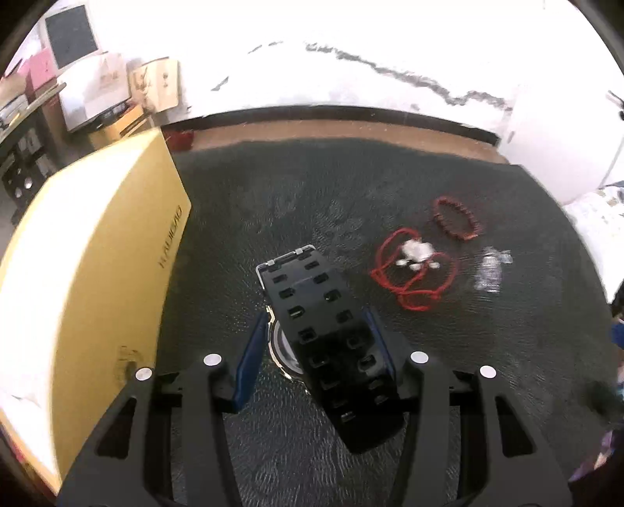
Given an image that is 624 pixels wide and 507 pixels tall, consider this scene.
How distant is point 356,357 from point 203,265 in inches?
7.27

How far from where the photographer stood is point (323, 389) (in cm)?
7.8

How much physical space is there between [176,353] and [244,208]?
0.561 ft

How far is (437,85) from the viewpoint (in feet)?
3.548

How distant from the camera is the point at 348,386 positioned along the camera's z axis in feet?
0.255

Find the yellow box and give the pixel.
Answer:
[97, 273]

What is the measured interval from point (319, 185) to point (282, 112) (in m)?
1.304

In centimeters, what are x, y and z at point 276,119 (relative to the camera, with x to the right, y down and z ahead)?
(-23.2, -84.1, 133.9)

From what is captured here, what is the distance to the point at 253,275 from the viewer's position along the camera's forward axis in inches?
8.35

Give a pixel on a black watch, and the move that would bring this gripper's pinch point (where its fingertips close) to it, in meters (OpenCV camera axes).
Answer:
[323, 332], offset (0.004, -0.003, -0.041)

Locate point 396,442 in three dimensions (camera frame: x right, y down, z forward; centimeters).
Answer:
(6.2, 14.2, 12.8)

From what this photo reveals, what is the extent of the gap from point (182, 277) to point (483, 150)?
6.131 ft

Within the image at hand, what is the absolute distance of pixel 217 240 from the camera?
235 mm

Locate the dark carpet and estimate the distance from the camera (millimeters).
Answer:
[272, 448], 128 millimeters

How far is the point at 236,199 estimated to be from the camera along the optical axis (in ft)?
0.889

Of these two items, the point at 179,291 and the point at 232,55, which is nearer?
the point at 179,291

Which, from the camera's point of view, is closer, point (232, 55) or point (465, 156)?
point (232, 55)

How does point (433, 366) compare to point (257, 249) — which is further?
point (257, 249)

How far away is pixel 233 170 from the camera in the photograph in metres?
0.306

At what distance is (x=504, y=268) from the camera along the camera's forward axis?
0.695 feet
